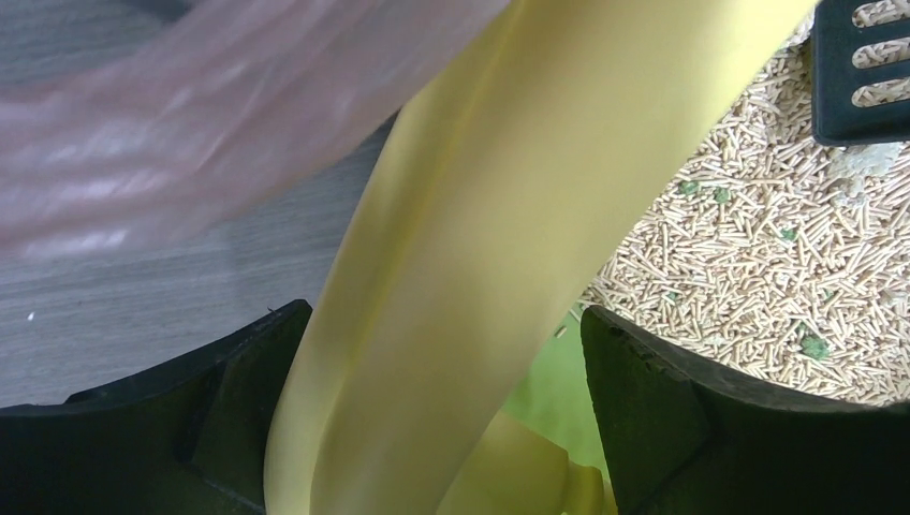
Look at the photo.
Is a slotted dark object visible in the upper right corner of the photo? Yes, a dark object with slots is visible in the upper right corner.
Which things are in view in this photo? In view are two dark gripper fingers, a yellow curved rim, pale pellets with some green pieces, a dark slotted object, a translucent pinkish sheet, a green surface and a grey wood-grained surface.
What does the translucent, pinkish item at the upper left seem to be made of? It seems to be made of thin, flexible plastic film.
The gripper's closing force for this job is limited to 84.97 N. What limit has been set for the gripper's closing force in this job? The gripper's closing force is limited to 84.97 N.
Is the spot at x=751, y=259 to the gripper's left or to its right? Tell me briefly. My answer: right.
